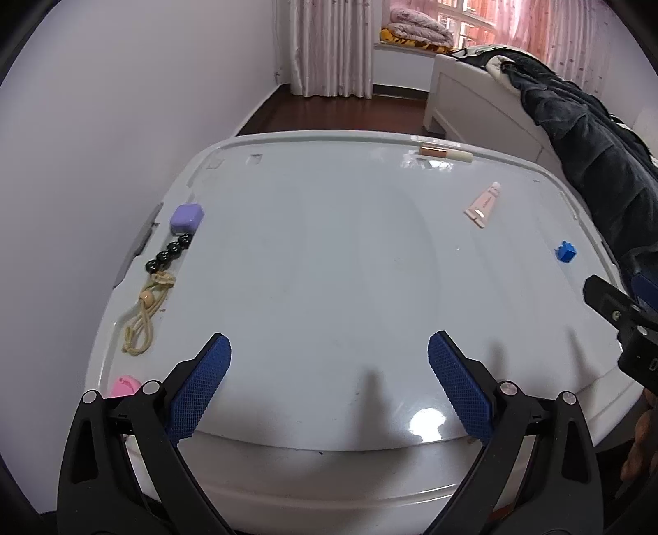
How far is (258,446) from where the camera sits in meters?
0.124

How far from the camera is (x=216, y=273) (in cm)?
20.1

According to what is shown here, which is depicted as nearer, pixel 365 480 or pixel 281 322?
pixel 365 480

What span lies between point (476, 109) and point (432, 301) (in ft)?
3.006

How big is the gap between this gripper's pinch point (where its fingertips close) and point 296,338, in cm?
4.8

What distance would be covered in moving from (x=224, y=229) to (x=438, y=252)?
0.205 m

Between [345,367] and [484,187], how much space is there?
292 mm

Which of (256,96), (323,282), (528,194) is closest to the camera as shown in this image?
(323,282)

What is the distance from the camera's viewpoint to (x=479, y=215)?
0.248 meters

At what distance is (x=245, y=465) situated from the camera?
115mm

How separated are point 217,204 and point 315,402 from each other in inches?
8.75

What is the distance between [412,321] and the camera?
178 mm

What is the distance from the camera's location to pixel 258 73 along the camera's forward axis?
42.37 inches

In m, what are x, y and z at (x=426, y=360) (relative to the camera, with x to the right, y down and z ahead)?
(0.067, 0.065, 0.159)

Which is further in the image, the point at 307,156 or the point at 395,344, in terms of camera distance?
the point at 307,156

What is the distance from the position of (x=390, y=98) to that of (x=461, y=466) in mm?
2123

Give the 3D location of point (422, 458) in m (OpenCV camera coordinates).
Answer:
(0.058, 0.120, 0.118)

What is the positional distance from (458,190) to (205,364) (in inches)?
12.27

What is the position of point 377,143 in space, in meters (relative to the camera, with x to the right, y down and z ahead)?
(0.069, -0.182, 0.336)

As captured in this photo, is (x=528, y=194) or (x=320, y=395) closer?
(x=320, y=395)

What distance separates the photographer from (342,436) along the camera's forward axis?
0.129m

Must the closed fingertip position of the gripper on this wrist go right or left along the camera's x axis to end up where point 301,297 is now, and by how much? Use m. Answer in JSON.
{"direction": "left", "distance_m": 0.022}

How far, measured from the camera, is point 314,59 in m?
1.322

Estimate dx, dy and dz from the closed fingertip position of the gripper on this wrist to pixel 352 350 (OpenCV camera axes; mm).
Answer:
(15, 21, 34)

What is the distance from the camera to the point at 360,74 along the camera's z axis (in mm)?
1394

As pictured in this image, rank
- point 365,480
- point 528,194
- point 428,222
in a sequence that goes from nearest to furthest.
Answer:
point 365,480 < point 428,222 < point 528,194

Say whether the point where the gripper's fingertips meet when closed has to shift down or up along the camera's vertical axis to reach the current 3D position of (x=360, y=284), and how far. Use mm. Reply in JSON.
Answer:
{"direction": "up", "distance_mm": 21}
